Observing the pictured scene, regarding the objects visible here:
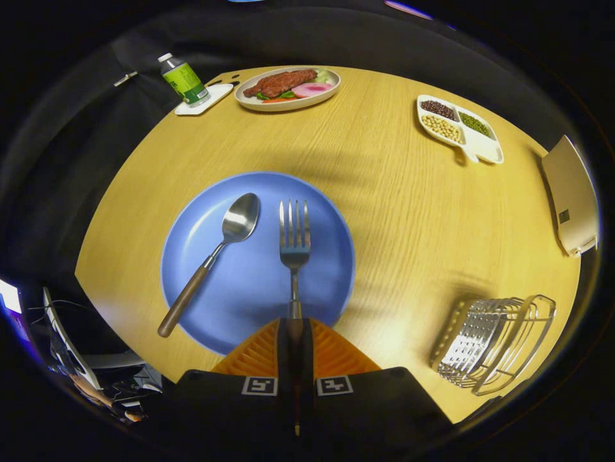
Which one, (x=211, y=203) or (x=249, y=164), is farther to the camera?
(x=249, y=164)

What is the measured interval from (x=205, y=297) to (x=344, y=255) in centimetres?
15.4

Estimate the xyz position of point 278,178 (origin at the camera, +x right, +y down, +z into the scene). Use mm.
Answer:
(-30, -64, 213)

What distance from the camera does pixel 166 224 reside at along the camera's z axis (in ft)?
0.800

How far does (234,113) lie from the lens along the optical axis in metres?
0.320

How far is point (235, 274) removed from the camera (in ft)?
0.671

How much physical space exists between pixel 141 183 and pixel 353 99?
1.375 feet

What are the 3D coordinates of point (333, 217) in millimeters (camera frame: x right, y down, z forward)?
(24, -15, 196)

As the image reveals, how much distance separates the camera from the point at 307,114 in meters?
0.289

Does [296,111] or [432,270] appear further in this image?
[296,111]

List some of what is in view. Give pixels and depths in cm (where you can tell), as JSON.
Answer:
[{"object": "spoon", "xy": [210, 260], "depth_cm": 20.1}, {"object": "green-labelled bottle", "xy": [184, 79]}, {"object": "white coaster", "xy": [204, 100], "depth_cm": 35.5}, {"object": "blue plate", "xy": [202, 295], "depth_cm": 19.9}, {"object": "round wooden bench", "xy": [407, 212], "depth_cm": 20.9}, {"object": "wire cutlery holder", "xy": [491, 343]}]

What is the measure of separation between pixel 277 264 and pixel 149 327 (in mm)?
216

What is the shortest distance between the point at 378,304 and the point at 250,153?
26.6 cm

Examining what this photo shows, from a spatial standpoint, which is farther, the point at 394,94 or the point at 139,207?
the point at 394,94

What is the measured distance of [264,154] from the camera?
26.3cm

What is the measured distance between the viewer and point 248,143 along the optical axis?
0.910ft

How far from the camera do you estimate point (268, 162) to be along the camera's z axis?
0.257 m

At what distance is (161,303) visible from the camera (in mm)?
208
